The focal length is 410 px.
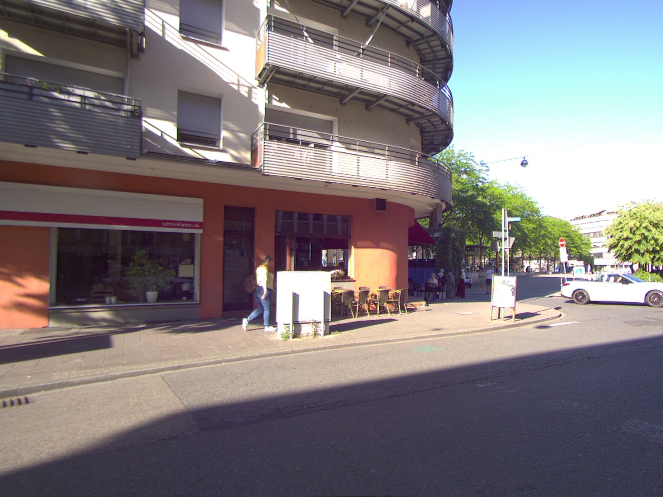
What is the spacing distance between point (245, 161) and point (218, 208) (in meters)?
1.53

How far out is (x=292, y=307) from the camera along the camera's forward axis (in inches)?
351

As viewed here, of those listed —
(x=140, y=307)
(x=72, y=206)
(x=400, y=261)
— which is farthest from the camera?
(x=400, y=261)

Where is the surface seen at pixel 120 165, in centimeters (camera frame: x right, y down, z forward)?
(-513, -194, 1038)

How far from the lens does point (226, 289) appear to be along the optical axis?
1228 cm

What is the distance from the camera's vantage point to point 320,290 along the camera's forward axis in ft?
29.9

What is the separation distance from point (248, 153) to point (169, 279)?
16.6ft

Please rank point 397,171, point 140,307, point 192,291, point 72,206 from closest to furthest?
point 72,206 → point 140,307 → point 192,291 → point 397,171

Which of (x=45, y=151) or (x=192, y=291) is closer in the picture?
(x=45, y=151)

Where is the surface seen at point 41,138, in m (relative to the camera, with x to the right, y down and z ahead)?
(-5.95, -2.18, 8.86)

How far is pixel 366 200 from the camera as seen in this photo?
45.9 ft

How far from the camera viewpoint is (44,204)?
392 inches

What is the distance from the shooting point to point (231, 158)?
1182 cm

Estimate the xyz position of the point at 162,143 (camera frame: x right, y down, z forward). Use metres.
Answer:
(-4.42, -2.65, 11.06)

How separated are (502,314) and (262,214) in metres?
7.88

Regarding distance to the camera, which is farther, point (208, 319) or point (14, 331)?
point (208, 319)

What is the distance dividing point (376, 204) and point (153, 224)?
6992 millimetres

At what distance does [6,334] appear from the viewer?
9079mm

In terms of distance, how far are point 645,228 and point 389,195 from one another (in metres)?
31.3

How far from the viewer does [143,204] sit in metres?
10.9

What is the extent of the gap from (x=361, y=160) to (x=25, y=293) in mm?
8973

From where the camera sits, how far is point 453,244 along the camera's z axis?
35.5 meters
